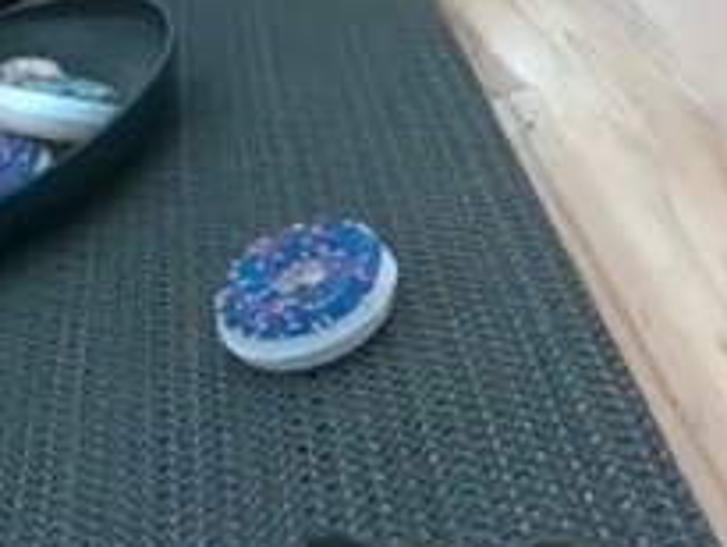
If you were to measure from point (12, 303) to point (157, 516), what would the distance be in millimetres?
131

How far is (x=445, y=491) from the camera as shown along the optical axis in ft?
0.826

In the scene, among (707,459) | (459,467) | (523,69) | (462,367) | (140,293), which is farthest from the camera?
(523,69)

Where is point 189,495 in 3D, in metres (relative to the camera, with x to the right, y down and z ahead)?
(-0.042, 0.054, 0.276)

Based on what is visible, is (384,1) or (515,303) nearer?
(515,303)

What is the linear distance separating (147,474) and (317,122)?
0.540 feet

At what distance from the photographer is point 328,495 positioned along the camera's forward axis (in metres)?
0.262

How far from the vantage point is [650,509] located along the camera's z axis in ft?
0.755

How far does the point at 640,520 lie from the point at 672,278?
0.077 metres

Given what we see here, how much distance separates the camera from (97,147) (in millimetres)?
407

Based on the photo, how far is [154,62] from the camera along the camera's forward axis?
456mm

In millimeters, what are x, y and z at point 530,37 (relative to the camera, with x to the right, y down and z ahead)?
(57, -80, 412)

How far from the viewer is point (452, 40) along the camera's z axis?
427 mm

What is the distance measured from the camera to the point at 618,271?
295mm

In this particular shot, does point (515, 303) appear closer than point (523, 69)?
Yes

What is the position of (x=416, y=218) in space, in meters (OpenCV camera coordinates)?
(0.015, -0.015, 0.342)

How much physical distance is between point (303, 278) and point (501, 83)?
12.2 centimetres

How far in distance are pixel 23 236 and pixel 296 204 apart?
3.95 inches

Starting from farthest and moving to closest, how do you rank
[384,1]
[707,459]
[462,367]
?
[384,1], [462,367], [707,459]

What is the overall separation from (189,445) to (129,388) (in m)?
0.035

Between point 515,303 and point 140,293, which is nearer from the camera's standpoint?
point 515,303

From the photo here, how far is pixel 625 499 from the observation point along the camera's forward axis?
23.5 cm

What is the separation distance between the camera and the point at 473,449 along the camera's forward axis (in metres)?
0.259
